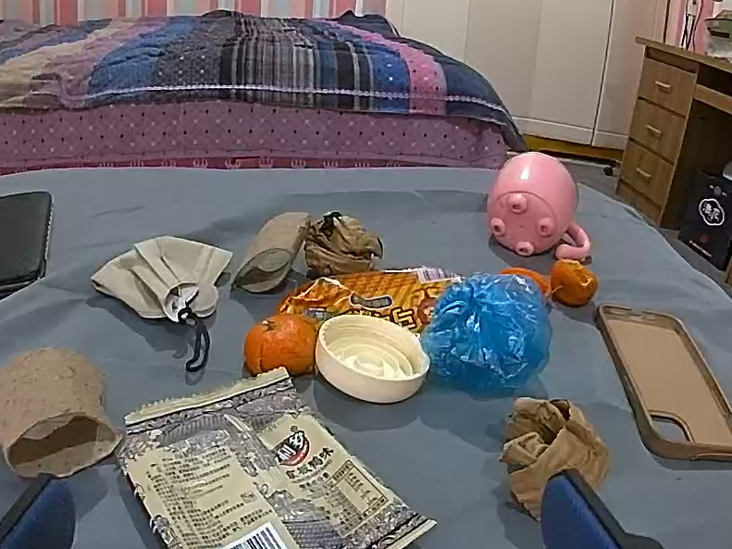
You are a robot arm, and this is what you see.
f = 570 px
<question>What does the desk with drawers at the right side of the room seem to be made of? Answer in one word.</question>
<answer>Wood</answer>
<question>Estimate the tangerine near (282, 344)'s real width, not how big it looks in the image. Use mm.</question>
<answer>Roughly 38 millimetres.</answer>
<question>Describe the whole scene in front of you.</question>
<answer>Various items are spread over a grey-blue cloth surface, including orange fruit, snack packaging, crumpled brown paper, cardboard tubes, a blue plastic bag, a white round dish-like object and a phone case. A pink rounded object lies on its side toward the back. Behind the surface are a bed with a patchwork-style cover, pale cabinet doors and a desk with drawers.</answer>
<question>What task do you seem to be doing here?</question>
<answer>Possibly picking up or sorting scattered items</answer>
